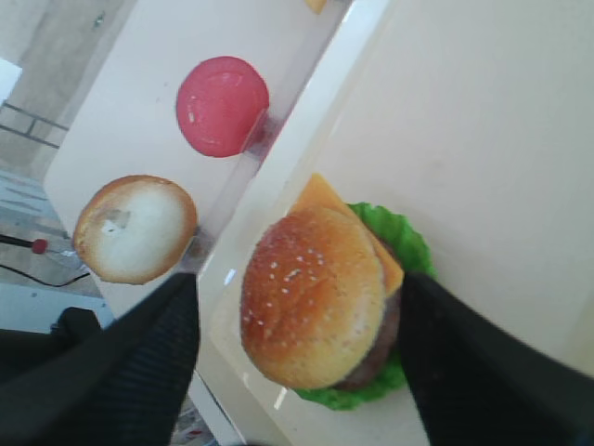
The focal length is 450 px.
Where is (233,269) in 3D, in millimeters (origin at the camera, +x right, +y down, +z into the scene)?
(-54, 50, 366)

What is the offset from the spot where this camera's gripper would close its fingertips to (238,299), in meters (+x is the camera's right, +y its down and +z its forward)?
(-0.049, 0.048, 0.239)

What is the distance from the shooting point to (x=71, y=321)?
19.87 inches

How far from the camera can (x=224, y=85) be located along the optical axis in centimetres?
35.5

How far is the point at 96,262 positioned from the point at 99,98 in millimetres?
381

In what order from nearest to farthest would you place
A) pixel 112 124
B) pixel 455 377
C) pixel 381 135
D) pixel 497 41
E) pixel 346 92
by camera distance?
pixel 455 377, pixel 497 41, pixel 381 135, pixel 346 92, pixel 112 124

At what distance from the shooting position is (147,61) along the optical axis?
59.3 cm

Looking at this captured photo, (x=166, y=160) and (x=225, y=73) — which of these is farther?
(x=166, y=160)

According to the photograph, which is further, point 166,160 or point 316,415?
point 166,160

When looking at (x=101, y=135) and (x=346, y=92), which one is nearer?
(x=346, y=92)

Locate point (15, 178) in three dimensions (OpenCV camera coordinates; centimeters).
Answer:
(-71.4, -7.4, 114.8)

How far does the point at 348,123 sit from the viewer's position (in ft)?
1.121

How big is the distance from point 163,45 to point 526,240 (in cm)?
49.6

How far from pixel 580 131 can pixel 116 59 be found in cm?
60.8

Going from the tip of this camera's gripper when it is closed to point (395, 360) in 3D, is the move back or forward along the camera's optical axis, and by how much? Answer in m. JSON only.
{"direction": "forward", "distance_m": 0.118}

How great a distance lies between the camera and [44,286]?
96.4 centimetres

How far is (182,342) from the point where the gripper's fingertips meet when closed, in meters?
0.032

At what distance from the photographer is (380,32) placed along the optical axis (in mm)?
353

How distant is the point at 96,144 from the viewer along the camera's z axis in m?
0.618

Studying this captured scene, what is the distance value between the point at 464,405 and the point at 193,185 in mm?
396

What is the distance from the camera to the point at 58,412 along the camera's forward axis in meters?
0.059

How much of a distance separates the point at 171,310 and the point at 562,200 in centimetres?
21.3

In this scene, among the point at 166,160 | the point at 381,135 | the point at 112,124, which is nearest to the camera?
the point at 381,135

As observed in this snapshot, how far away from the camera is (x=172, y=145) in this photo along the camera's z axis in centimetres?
50.0

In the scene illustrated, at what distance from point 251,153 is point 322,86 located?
76mm

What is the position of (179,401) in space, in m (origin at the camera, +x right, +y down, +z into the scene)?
(-0.028, 0.045, 0.106)

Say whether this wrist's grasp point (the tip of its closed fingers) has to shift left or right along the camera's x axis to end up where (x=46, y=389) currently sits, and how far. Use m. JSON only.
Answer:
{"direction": "left", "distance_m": 0.036}
